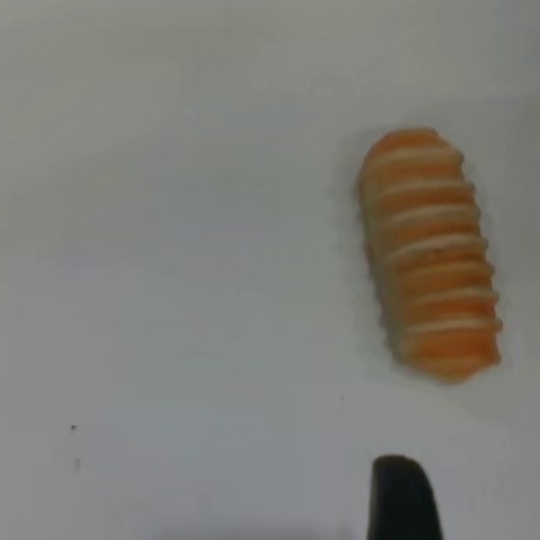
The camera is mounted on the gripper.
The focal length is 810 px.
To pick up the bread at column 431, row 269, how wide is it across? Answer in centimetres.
6.4 cm.
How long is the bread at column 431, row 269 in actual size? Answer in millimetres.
148 mm.
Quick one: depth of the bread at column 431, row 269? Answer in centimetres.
43.8 cm.
